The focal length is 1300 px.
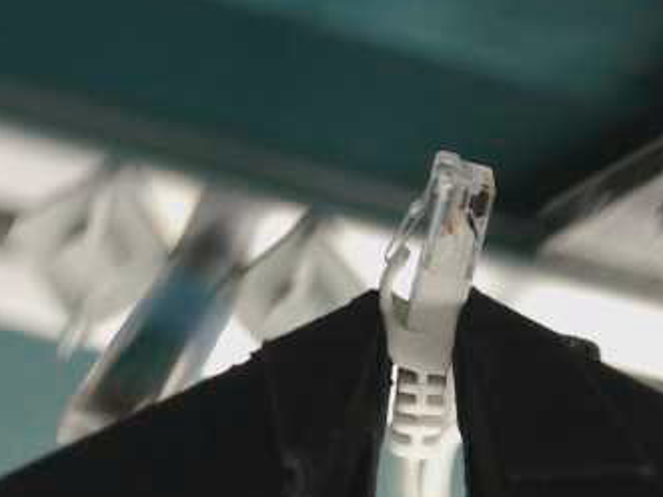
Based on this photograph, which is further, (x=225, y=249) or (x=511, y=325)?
(x=225, y=249)

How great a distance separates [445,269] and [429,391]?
0.017 m

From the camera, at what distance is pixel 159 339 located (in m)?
0.162

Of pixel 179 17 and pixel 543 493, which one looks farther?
pixel 179 17

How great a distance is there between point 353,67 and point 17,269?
64 mm

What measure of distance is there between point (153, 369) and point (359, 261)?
0.050 meters

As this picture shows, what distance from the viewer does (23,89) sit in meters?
0.222

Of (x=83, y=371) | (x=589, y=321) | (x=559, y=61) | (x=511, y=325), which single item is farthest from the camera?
(x=83, y=371)

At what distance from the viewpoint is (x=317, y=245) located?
0.636ft

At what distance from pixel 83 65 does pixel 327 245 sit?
0.060 m

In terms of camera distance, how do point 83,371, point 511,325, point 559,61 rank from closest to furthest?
point 511,325
point 559,61
point 83,371

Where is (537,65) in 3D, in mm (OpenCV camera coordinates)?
(34, -31, 217)

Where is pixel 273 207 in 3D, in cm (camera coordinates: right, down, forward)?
(-0.9, -0.6, 19.7)

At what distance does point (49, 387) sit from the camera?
24.2 cm

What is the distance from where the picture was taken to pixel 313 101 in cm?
22.2

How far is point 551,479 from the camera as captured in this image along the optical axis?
8.8 cm

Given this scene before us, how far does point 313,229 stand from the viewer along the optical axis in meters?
0.195

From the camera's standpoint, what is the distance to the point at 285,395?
106 mm

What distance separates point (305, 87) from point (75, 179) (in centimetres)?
4.5

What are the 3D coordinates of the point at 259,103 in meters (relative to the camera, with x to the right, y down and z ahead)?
(-0.012, -0.025, 0.224)

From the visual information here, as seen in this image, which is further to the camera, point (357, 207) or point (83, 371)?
point (83, 371)

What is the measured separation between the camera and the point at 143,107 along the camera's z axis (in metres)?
0.226

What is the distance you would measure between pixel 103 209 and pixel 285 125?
0.043m
